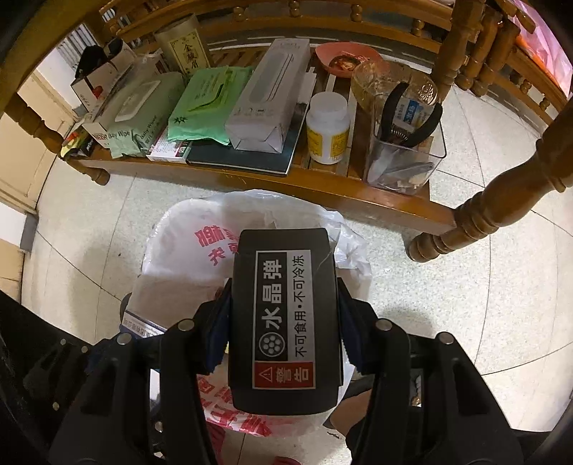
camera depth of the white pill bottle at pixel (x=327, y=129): 21 centimeters
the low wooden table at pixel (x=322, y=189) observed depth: 26 centimeters
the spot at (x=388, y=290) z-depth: 39 centimeters
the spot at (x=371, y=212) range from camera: 28 centimeters
